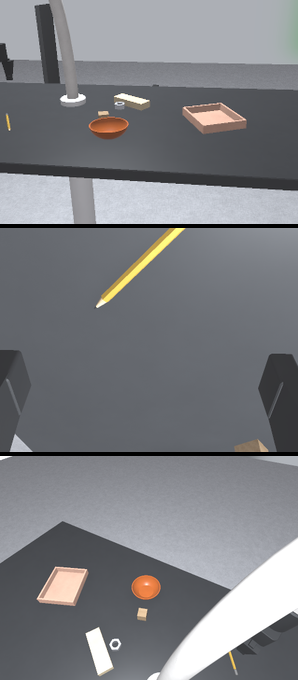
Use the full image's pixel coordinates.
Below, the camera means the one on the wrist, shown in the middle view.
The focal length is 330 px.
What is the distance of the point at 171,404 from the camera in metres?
0.359

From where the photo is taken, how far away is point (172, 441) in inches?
16.13

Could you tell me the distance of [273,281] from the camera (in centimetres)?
24.9

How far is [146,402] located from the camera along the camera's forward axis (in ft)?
1.174

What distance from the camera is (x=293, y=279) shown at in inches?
9.72

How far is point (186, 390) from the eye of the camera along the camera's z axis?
34.2 centimetres

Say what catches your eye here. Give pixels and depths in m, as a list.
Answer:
- pencil (177,228): 0.214 m

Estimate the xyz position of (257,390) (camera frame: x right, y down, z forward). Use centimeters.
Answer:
(10.9, 5.1, 33.9)

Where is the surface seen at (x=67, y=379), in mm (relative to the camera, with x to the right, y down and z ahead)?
(-82, 40, 335)

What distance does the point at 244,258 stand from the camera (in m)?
0.236

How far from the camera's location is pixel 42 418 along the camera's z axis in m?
0.384
